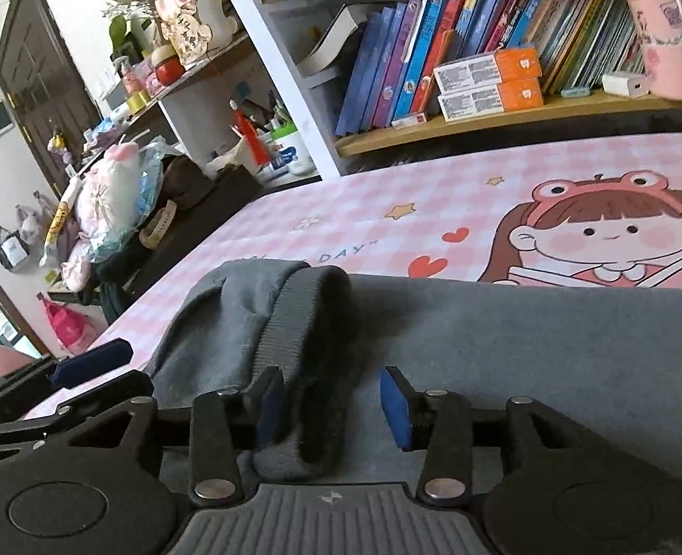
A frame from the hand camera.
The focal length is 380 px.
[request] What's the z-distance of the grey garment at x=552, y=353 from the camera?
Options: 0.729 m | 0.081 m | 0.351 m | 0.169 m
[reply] 0.169 m
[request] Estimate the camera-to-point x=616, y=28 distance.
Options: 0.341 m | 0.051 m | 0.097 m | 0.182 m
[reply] 0.341 m
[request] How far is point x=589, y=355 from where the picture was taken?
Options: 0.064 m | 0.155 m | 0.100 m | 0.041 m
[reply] 0.155 m
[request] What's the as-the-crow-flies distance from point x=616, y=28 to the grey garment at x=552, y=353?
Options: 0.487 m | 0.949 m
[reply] 0.487 m
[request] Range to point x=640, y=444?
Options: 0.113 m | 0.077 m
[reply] 0.113 m
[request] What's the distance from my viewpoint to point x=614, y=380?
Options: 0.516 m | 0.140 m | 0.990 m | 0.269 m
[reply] 0.140 m
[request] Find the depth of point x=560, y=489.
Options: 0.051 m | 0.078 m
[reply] 0.051 m
